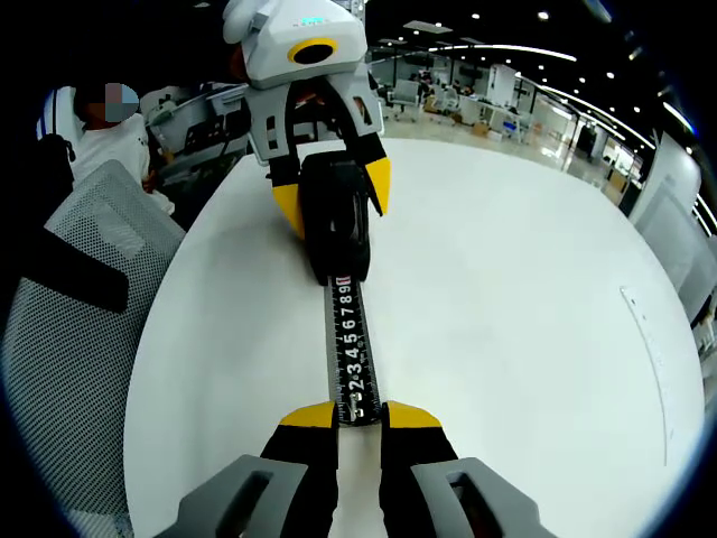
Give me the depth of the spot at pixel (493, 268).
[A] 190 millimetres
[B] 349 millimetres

[A] 190 millimetres

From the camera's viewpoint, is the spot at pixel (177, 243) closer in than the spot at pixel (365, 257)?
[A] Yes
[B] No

[B] No

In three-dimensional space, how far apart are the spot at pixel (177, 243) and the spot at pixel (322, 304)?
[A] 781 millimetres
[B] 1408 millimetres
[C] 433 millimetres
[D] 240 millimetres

[D] 240 millimetres

